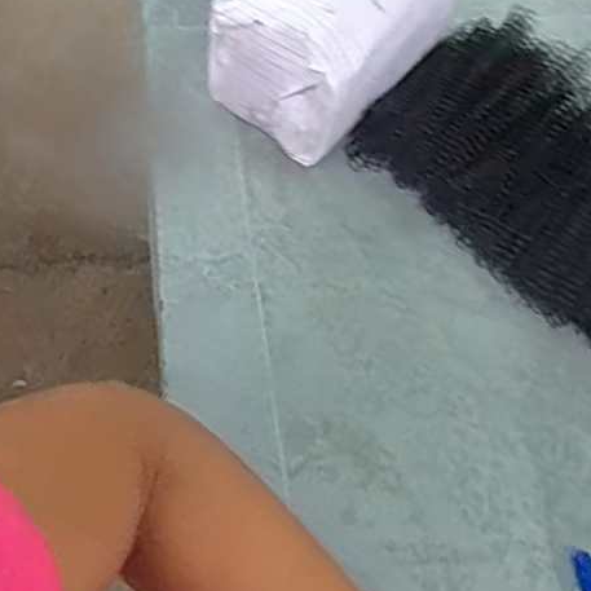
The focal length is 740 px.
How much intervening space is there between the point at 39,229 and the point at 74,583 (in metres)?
1.401

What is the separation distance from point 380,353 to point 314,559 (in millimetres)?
212

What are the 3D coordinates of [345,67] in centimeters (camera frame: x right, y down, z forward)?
(3.3, -15.4, 48.8)

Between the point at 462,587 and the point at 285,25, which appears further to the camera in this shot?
the point at 285,25

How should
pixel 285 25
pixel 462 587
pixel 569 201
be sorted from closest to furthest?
pixel 462 587 → pixel 285 25 → pixel 569 201

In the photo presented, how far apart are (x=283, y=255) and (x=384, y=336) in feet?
0.291

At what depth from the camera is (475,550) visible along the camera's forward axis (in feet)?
1.460

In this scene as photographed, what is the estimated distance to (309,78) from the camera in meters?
0.490

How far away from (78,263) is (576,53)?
116.3 cm

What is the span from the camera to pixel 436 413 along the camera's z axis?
18.87 inches

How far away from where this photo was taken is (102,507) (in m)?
0.264

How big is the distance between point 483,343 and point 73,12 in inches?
69.36

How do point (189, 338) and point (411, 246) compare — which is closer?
point (189, 338)

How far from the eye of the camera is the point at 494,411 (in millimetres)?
483

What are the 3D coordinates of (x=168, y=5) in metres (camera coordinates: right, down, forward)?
(-0.114, -0.261, 0.632)

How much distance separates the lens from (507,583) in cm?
43.9

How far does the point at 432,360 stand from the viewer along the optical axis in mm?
495

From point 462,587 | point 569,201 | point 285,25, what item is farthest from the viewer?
point 569,201

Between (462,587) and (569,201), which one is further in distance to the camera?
(569,201)

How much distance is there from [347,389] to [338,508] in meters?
0.072

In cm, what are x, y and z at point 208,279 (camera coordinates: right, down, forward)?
(-6.1, -1.2, 50.4)

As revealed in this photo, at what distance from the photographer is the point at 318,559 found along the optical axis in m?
0.299

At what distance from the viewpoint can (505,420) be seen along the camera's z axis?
18.97 inches
